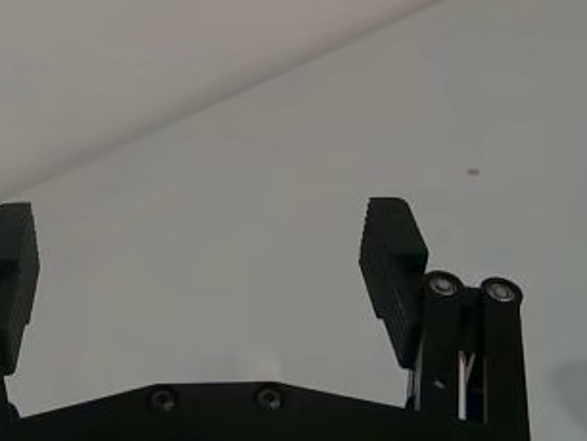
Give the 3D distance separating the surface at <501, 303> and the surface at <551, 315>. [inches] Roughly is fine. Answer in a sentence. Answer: The 3D distance between the surface at <501, 303> and the surface at <551, 315> comes to 8 in.
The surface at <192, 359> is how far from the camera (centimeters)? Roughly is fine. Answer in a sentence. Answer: The range from the camera to the surface at <192, 359> is 33 cm.
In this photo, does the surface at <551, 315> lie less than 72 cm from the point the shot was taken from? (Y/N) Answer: Y
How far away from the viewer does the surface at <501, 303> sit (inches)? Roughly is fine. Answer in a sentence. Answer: Along the camera's viewing axis, the surface at <501, 303> is 6 in out.
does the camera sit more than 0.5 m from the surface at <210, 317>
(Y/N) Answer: N
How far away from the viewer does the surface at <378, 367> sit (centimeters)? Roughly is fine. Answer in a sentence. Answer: From the viewpoint of this photo, the surface at <378, 367> is 32 cm away.
